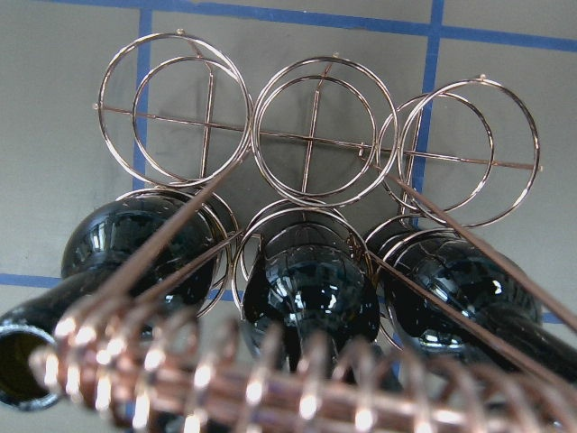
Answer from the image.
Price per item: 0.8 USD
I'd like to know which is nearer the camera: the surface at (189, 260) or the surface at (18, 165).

the surface at (189, 260)

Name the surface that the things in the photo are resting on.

A grey surface with blue lines

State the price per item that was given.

0.8 USD

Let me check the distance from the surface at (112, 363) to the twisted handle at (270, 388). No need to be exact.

4 cm

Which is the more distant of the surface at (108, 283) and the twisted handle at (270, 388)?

the surface at (108, 283)

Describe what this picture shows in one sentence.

A copper-coloured wire rack with a coiled handle, seen from above, holds three dark glass bottles in one row while the other row of three ring-shaped slots is empty.

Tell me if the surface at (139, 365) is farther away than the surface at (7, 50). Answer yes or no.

no

